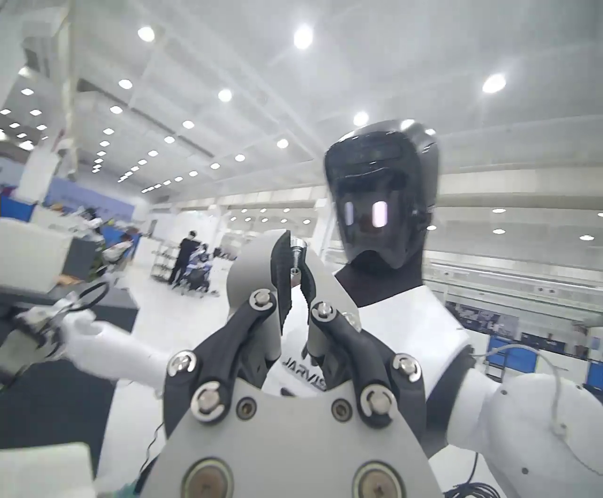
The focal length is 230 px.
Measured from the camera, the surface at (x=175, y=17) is 116 inches away.
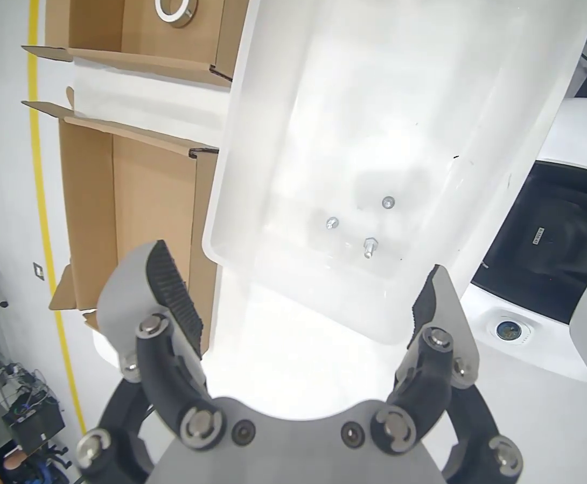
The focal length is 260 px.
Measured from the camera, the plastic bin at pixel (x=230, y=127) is 8 inches away.
